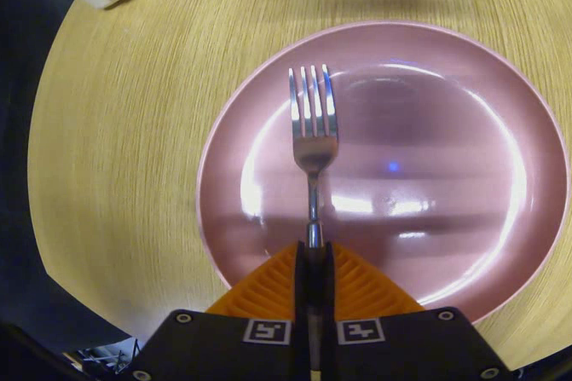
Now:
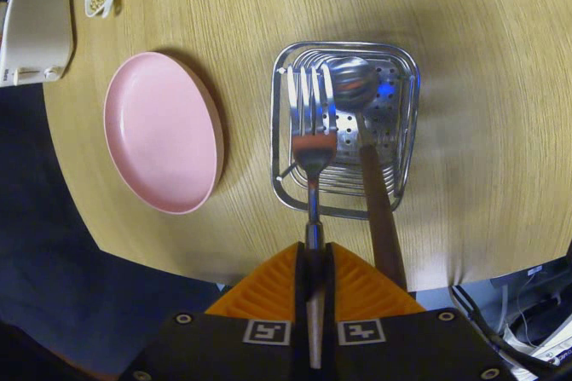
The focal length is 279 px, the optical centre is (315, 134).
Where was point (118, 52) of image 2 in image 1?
[287, 3]
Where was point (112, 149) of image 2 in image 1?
[205, 195]
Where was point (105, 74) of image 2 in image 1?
[227, 30]
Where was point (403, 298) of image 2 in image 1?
on the gripper
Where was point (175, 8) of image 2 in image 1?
out of view
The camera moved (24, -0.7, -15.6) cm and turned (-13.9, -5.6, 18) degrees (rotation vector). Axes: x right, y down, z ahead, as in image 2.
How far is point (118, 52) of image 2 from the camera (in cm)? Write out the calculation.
In image 1: (287, 3)
Lens distortion: too large to triangulate
Depth by eye ≈ 31.2 cm
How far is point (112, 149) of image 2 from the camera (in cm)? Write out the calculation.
In image 1: (205, 195)
Lens distortion: too large to triangulate
Depth by eye ≈ 30.9 cm
